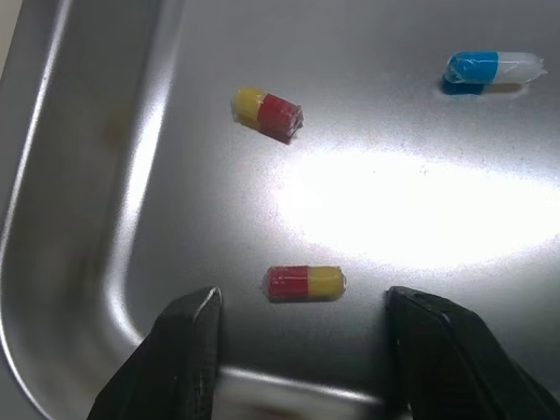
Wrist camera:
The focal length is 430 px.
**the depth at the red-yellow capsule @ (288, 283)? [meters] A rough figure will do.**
That's 0.10 meters.

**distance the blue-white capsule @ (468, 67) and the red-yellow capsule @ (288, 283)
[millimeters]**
Somewhere around 68 millimeters.

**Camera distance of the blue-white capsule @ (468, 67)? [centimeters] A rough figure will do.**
That's 10 centimeters.

